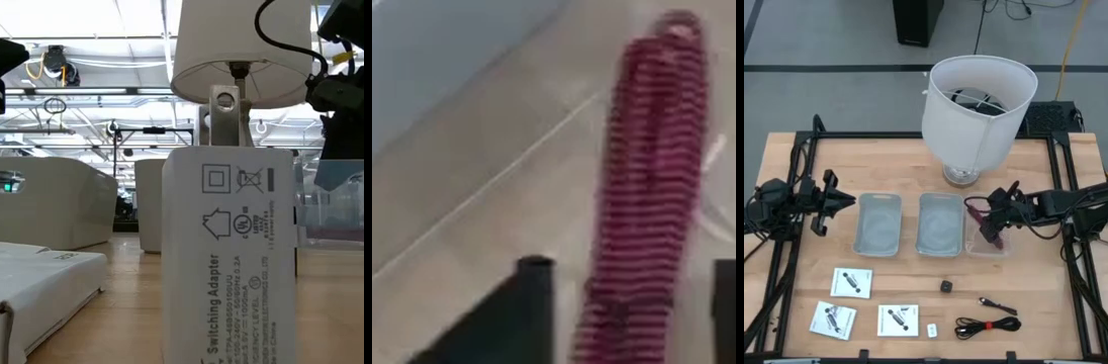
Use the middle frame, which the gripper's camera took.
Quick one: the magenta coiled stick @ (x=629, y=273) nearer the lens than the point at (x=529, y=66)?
Yes
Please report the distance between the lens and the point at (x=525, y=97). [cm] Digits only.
19.4
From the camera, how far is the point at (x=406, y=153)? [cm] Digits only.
19.5
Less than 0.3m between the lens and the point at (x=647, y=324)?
Yes
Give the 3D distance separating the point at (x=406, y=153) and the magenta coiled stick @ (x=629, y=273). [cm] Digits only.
7.6
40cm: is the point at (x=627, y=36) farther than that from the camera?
No
